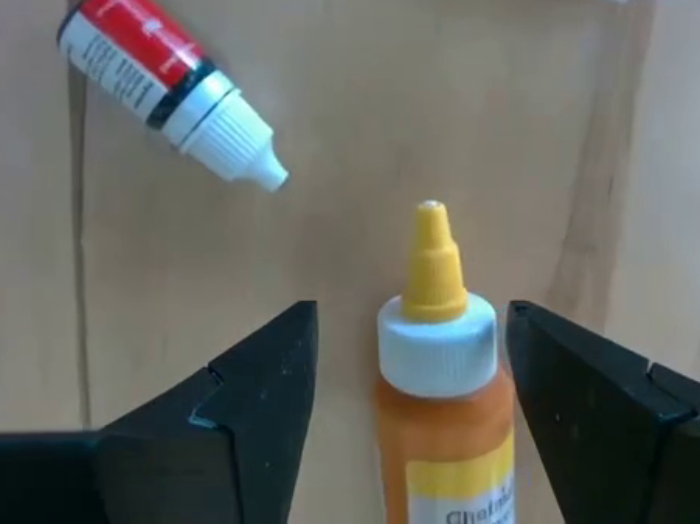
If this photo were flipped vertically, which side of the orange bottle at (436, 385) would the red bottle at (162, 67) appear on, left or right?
left
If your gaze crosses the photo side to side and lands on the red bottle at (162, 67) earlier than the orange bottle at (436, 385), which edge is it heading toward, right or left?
right
